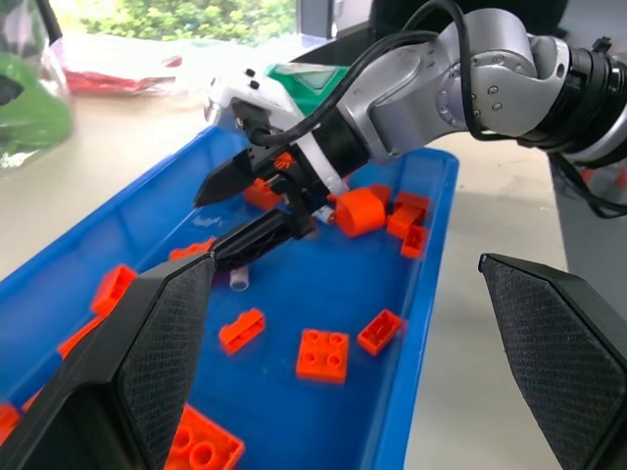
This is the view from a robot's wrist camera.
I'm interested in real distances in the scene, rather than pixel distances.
- Distance of pixel (274, 212) relative to pixel (214, 97)?
- 83 mm
- Distance of pixel (233, 124) relative to pixel (296, 287)?
- 121 mm
- Distance of pixel (17, 309) relative to pixel (592, 389)?
- 258 mm
- Pixel (592, 389) is how far from the camera?
- 63 mm
- What distance is pixel (348, 369) from the camera at?
- 235 mm
- From where this photo was taken, how far away is pixel (233, 124)?
- 240 mm
